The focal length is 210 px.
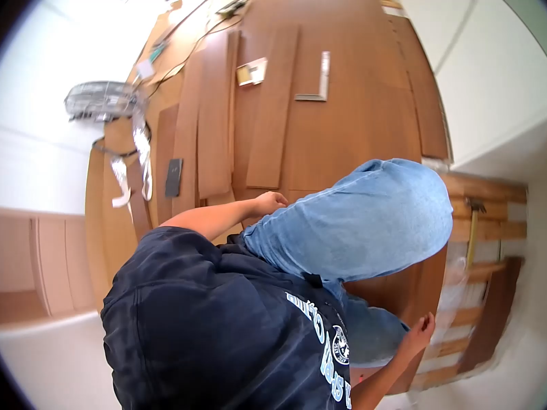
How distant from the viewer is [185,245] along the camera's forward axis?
0.884 ft

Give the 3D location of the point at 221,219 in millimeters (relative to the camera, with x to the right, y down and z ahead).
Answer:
(-122, 34, 482)

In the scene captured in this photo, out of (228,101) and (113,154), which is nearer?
(228,101)

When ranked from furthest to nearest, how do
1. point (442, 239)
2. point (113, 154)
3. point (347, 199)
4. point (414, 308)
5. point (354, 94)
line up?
point (113, 154), point (354, 94), point (414, 308), point (347, 199), point (442, 239)

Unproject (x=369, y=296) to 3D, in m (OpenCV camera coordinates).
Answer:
(0.353, 0.343, 0.682)

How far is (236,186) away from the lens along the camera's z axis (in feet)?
2.676

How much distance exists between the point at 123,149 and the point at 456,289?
76.36 inches

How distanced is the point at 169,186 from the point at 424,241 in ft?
2.960

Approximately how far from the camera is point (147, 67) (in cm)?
111.3

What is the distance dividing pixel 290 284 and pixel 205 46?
1213mm

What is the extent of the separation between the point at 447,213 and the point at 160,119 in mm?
1200

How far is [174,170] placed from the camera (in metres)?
0.829

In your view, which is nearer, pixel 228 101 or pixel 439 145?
pixel 439 145

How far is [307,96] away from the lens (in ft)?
2.490

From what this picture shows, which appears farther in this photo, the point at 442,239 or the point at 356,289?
the point at 356,289

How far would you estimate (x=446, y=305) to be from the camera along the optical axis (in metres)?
0.568

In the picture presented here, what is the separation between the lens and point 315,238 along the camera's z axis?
29.6cm

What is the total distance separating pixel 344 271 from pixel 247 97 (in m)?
0.813

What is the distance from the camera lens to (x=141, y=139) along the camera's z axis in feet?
3.070

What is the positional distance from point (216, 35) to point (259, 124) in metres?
0.705

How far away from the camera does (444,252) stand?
59.9 centimetres

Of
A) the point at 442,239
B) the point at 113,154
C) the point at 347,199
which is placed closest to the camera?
the point at 442,239

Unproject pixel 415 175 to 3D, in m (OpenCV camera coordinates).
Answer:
(0.168, -0.036, 0.211)
